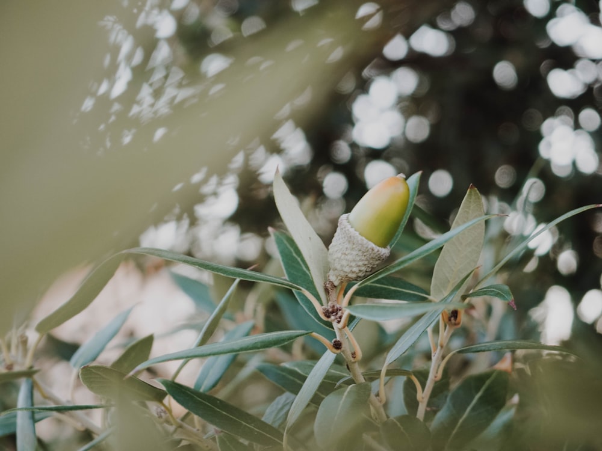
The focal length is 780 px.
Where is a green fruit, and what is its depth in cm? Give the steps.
Pixel: (381, 210)
Edges: (364, 237), (403, 175)
Apparent span = sqrt((403 - 364)^2 + (237 - 175)^2) = 73 px
Real span: about 1.8 cm
Distance = focal length * real span / apparent span = 780 * 1.8 / 73 = 19.2 cm
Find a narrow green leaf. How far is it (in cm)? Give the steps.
Pixel: (115, 262)
Edges: (35, 325), (297, 285)
Apparent span = sqrt((297 - 35)^2 + (325 - 285)^2) = 265 px
Real span: about 6.9 cm
Distance = focal length * real span / apparent span = 780 * 6.9 / 265 = 20.3 cm
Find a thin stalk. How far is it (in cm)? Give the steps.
Pixel: (360, 376)
Edges: (335, 328), (383, 421)
Apparent span = sqrt((383 - 335)^2 + (421 - 328)^2) = 105 px
Real span: about 2.6 cm
Distance = focal length * real span / apparent span = 780 * 2.6 / 105 = 19.3 cm
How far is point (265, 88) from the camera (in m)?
0.110
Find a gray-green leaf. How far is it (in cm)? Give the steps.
Pixel: (229, 347)
Edges: (131, 371), (309, 332)
Apparent span = sqrt((309 - 131)^2 + (371 - 332)^2) = 182 px
Real span: about 4.4 cm
Distance = focal length * real span / apparent span = 780 * 4.4 / 182 = 18.9 cm
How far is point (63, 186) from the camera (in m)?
0.096
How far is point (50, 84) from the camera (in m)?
0.100
